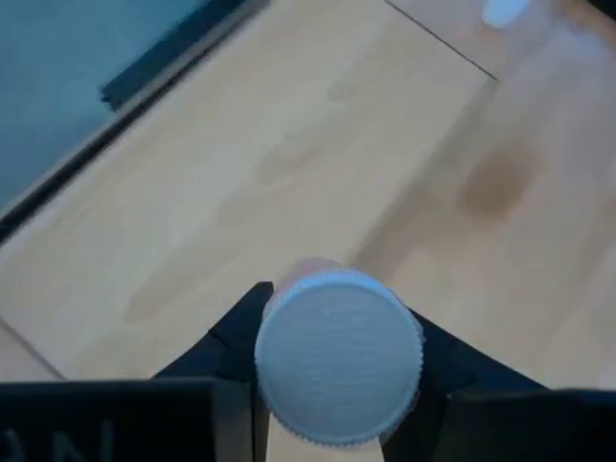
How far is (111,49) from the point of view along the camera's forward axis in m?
1.336

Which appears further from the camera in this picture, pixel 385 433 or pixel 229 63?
pixel 229 63

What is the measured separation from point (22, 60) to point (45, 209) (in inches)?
52.34

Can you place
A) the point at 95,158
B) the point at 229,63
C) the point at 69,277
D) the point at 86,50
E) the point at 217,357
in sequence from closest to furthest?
the point at 217,357 → the point at 69,277 → the point at 95,158 → the point at 229,63 → the point at 86,50

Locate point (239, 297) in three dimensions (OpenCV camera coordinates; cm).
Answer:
(-5.0, 4.7, 29.5)

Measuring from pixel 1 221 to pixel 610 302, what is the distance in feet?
1.707

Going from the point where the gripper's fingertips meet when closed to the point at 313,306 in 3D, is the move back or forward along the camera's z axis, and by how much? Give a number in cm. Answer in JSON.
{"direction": "back", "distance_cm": 4.3}

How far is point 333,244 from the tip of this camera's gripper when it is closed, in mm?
207

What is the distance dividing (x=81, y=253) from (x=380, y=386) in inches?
11.06

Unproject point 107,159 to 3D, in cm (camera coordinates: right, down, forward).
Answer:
(-15.4, -5.4, 30.8)

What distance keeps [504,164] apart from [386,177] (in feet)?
0.482

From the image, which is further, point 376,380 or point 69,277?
point 69,277

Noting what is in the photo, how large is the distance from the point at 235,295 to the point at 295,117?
5.98 inches

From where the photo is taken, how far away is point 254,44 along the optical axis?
352 millimetres

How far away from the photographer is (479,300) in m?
0.368

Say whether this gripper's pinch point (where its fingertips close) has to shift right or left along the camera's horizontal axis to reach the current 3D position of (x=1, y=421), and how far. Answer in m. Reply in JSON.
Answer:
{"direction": "left", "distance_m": 0.030}

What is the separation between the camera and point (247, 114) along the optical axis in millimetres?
334

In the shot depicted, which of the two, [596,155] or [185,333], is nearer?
[185,333]

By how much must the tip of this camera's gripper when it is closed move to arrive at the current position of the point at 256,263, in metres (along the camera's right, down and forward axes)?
(-0.042, 0.004, 0.193)

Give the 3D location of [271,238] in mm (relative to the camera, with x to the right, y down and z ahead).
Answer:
(-28, 5, 310)

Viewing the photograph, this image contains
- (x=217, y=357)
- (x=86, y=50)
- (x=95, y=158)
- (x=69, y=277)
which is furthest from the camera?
(x=86, y=50)

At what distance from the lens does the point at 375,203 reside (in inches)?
12.98

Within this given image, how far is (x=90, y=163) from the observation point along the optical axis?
30.9 centimetres

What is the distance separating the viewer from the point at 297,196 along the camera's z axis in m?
0.322

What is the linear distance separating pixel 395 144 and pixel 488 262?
137 millimetres

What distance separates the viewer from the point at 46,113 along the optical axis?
1.238 meters

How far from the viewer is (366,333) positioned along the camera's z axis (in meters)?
0.067
